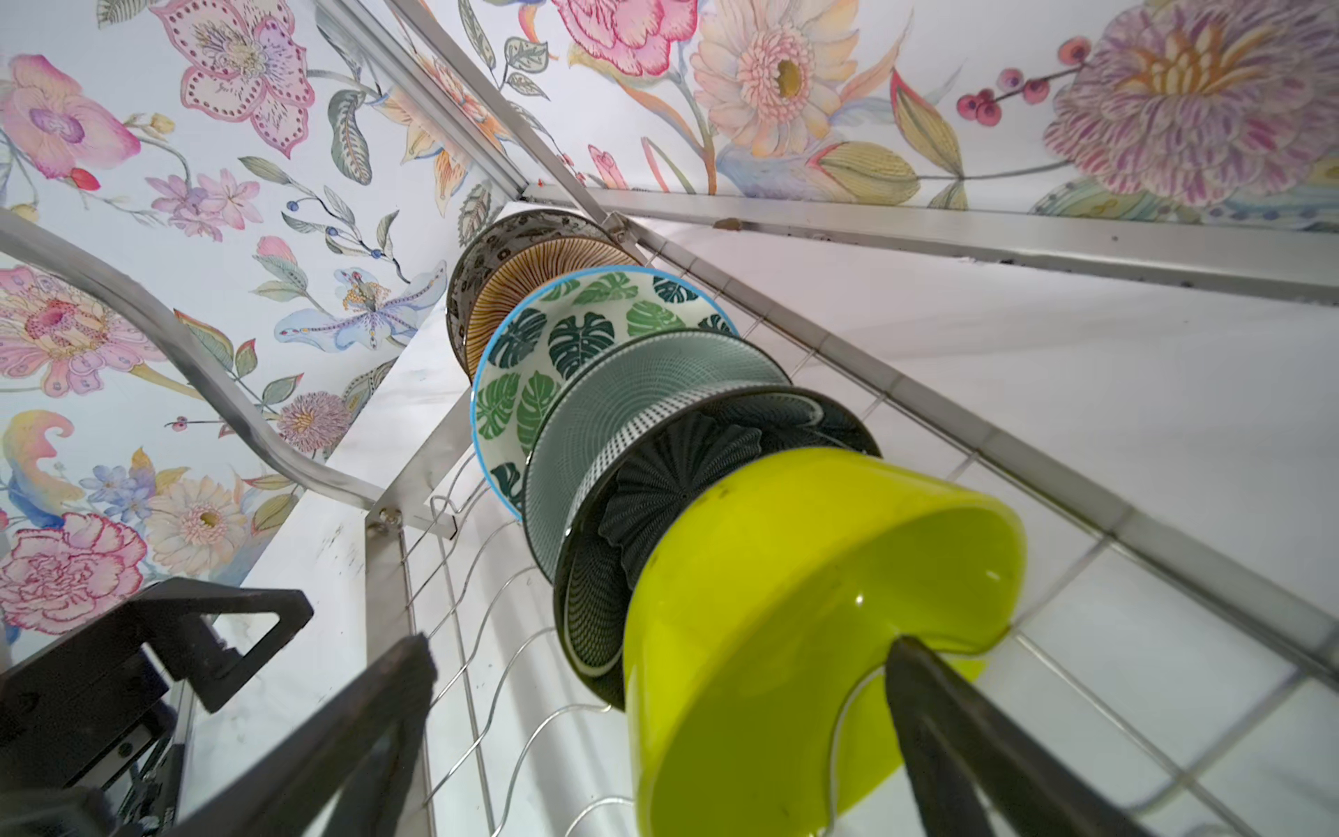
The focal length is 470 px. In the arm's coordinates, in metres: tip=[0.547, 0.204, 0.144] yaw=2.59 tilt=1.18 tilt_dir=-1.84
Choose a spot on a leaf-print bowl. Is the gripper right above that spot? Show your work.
Leaf-print bowl: pixel (602, 306)
Spot straight below the gripper: (835, 717)
Error right in the image ≈ -0.033 m
Error up in the image ≈ 0.124 m
Image right, in the arm's axes = (cos(yaw), sin(yaw)) = (cos(2.59), sin(2.59)) = (-0.852, 0.524)
Image up, in the arm's axes = (-sin(yaw), cos(yaw)) = (-0.524, -0.852)
Move = error right × image right + error up × image up = -0.033 × (-0.852, 0.524) + 0.124 × (-0.524, -0.852) = (-0.037, -0.123) m
Target = tip + move = (0.547, 0.204) + (-0.037, -0.123) = (0.510, 0.081) m
Distance to move = √((-0.037)² + (-0.123)²) = 0.128 m
Lined up (within 0.02 m)? 0.128 ≥ 0.02, so no
